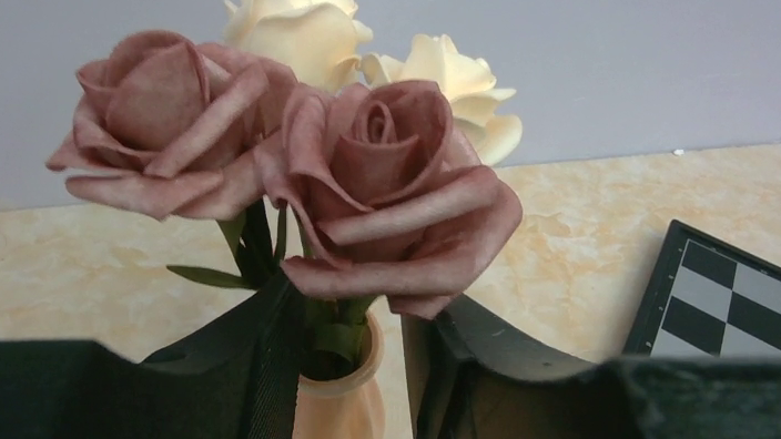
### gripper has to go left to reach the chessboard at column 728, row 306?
No.

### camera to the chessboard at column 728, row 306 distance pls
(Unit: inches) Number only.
12.9

